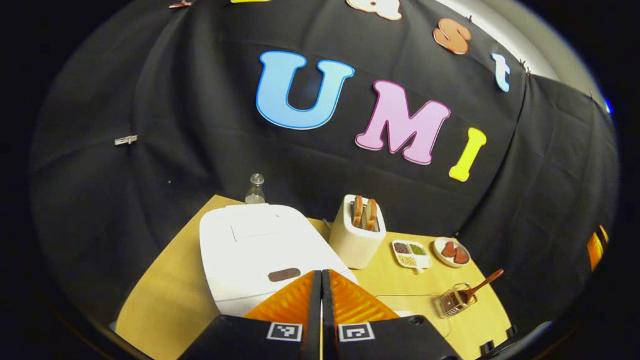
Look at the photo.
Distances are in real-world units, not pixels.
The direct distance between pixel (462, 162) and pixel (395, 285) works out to 65.2 cm.
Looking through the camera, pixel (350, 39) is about 54.9 cm away.
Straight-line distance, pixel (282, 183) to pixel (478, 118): 93.5 cm.
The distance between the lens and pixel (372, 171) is 76.6 cm.
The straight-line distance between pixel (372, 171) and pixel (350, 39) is 60.1 cm.
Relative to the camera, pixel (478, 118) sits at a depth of 63.9 cm.
